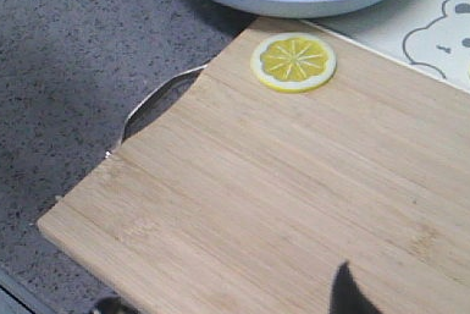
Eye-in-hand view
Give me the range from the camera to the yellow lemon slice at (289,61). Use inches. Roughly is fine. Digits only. 16
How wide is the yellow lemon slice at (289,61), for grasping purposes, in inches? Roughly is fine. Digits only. 2
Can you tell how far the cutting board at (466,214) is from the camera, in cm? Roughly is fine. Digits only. 34
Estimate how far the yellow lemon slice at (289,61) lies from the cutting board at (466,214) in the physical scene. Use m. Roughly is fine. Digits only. 0.16
